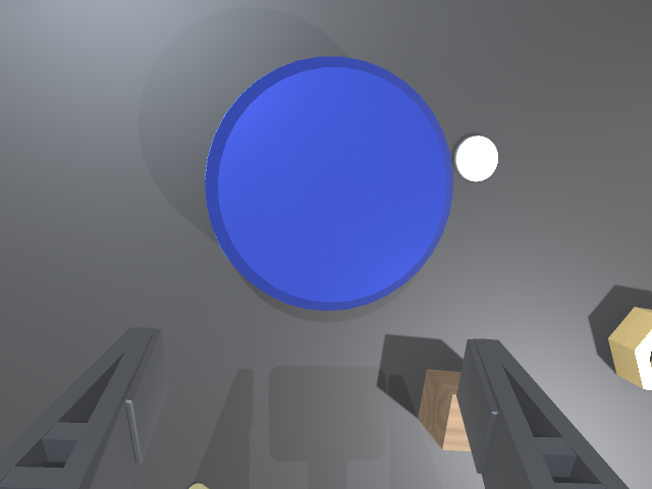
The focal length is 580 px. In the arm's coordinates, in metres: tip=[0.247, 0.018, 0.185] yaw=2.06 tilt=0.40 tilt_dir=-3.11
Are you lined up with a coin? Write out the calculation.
Coin: pixel (476, 158)
Where the gripper would land: (263, 264)
Gap right in the picture ~ 0.088 m
Gap up in the picture ~ 0.037 m
Picture right, in the arm's axes = (cos(yaw), sin(yaw)) = (cos(2.06), sin(2.06)) = (-0.470, 0.883)
Picture up, in the arm's axes = (-sin(yaw), cos(yaw)) = (-0.883, -0.470)
Move = gap right * picture right + gap up * picture up = 0.088 * (-0.470, 0.883) + 0.037 * (-0.883, -0.470) = (-0.074, 0.060) m
Target = tip + move = (0.247, 0.018) + (-0.074, 0.060) = (0.173, 0.078) m
Distance to move = sqrt((-0.074)**2 + 0.060**2) = 0.095 m
Lined up (within 0.02 m)? 0.095 >= 0.02, so no
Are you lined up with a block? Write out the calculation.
Block: pixel (443, 411)
Where the gripper would land: (263, 264)
Gap right in the picture ~ 0.072 m
Gap up in the picture ~ -0.060 m
Picture right, in the arm's axes = (cos(yaw), sin(yaw)) = (cos(2.06), sin(2.06)) = (-0.470, 0.883)
Picture up, in the arm's axes = (-sin(yaw), cos(yaw)) = (-0.883, -0.470)
Move = gap right * picture right + gap up * picture up = 0.072 * (-0.470, 0.883) + (-0.060) * (-0.883, -0.470) = (0.019, 0.092) m
Target = tip + move = (0.247, 0.018) + (0.019, 0.092) = (0.266, 0.110) m
Distance to move = sqrt(0.019**2 + 0.092**2) = 0.094 m
Lined up (within 0.02 m)? 0.094 >= 0.02, so no
